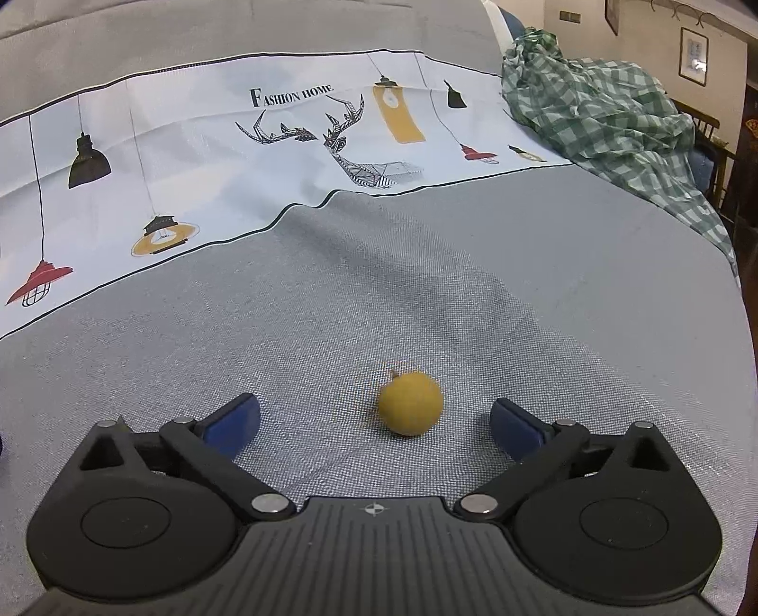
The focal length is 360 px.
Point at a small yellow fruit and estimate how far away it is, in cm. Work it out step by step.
Position in the image: (409, 405)
Edge pixels: (396, 432), (425, 374)
Size in pixels = √((425 − 396)² + (432 − 374)²) = 65 px
Physical size ≈ 2.6 cm
Distance = focal length × physical size ÷ size in pixels = 360 × 2.6 ÷ 65 = 14.4 cm
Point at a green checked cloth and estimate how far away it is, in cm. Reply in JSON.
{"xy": [609, 116], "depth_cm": 55.3}
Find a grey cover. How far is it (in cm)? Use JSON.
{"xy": [548, 289], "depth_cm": 21.9}
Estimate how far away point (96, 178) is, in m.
0.29
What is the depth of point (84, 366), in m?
0.15
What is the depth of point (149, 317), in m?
0.18
